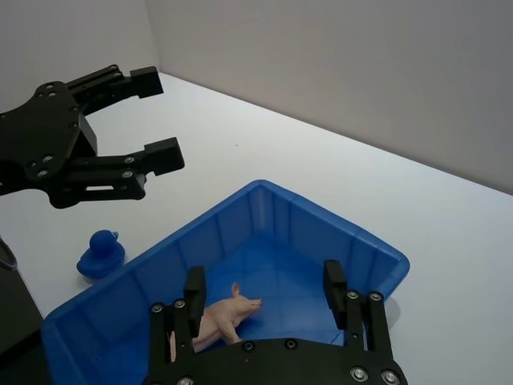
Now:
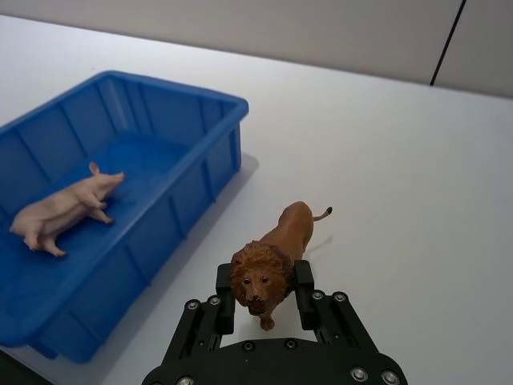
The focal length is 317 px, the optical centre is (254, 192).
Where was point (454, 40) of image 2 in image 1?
out of view
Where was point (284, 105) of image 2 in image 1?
[433, 232]
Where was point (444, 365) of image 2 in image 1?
out of view
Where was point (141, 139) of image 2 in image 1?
[276, 247]
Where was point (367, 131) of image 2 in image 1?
out of view
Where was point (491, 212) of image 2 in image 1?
out of view
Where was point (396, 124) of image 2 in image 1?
out of view
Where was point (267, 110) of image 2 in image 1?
[412, 235]
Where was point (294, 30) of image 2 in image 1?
[454, 140]
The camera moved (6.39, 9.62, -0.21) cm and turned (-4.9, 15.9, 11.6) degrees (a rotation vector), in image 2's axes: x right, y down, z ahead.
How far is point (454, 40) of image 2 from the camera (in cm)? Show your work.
Match in image 1: out of view, so can't triangulate
Depth by eye ≈ 40.6 cm
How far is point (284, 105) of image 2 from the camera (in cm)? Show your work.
Match in image 1: (433, 232)
Lens distortion: small
Corrected for the turn = (433, 232) rotated by (4.9, -15.9, -11.6) degrees = (332, 177)
Shift in y = 177 - 105 = 72 px
Pixels from centre = 177 - 192 = -15 px
Depth = (focal length · move down - pixels from centre · move ahead) / shift = (317 · 9.62 - (-15) · (-0.21)) / 72 = (3049.54 - 3.15) / 72 = 3046.39 / 72 = 42.3 cm
